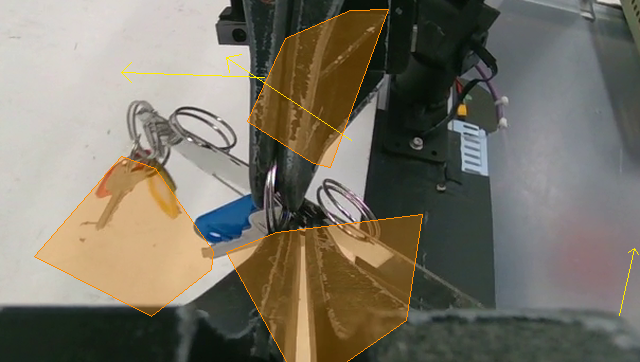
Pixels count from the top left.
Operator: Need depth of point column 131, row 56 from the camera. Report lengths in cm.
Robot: 50.0
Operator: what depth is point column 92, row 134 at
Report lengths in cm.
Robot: 43.8
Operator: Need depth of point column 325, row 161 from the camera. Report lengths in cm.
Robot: 46.5
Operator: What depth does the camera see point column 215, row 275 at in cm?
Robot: 38.3
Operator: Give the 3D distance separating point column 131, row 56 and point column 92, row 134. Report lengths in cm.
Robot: 11.2
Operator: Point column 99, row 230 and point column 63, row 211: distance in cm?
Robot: 3.8
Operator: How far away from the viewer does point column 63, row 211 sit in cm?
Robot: 39.2
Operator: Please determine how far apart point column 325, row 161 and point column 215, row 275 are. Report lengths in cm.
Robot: 15.8
